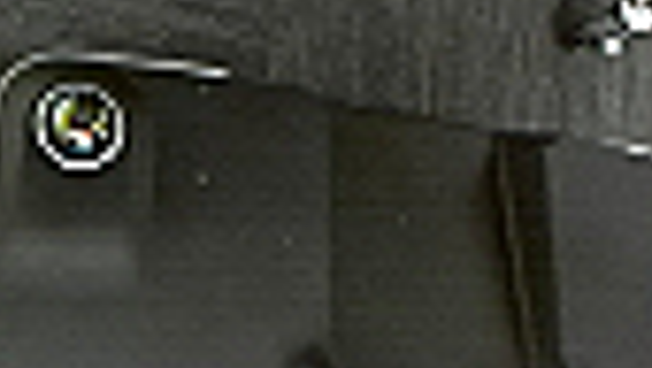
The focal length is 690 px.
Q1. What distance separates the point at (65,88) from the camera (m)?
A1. 0.411 m.

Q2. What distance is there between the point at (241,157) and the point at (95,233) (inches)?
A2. 4.3 in.

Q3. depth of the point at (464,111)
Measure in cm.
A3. 88.1 cm.

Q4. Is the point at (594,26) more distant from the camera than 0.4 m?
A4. Yes.

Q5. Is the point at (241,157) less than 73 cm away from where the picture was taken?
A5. Yes.

